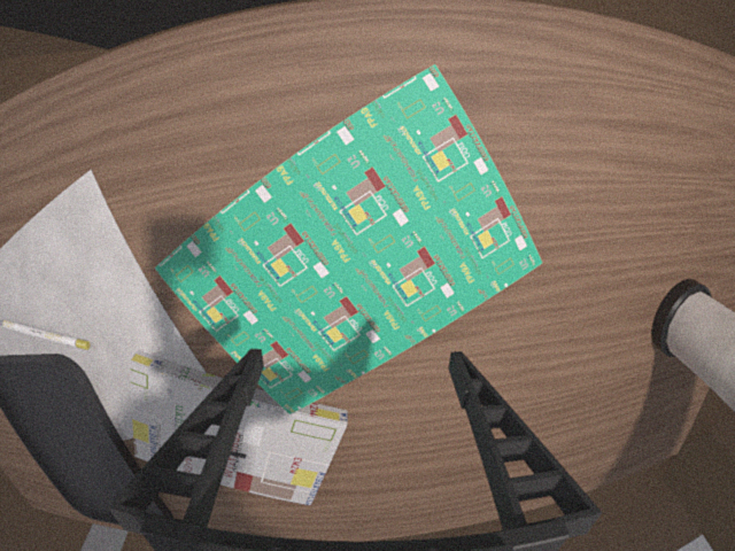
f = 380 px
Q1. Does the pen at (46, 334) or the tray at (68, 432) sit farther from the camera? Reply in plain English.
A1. Out of the pen at (46, 334) and the tray at (68, 432), the one further from the camera is the tray.

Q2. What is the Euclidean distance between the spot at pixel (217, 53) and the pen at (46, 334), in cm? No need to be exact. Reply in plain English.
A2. As the crow flies, the spot at pixel (217, 53) to the pen at (46, 334) is 31 cm.

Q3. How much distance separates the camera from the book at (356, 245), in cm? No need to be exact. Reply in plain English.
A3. The z-distance from the camera to the book at (356, 245) is 25 cm.

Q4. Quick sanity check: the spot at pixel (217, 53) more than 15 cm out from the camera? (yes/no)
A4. yes

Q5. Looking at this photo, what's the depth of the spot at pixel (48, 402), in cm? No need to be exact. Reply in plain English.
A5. From the viewpoint of this photo, the spot at pixel (48, 402) is 32 cm away.

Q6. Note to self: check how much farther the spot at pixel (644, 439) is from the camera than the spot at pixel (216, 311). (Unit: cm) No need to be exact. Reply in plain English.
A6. The spot at pixel (644, 439) is more remote from the camera than the spot at pixel (216, 311) by 15 cm.

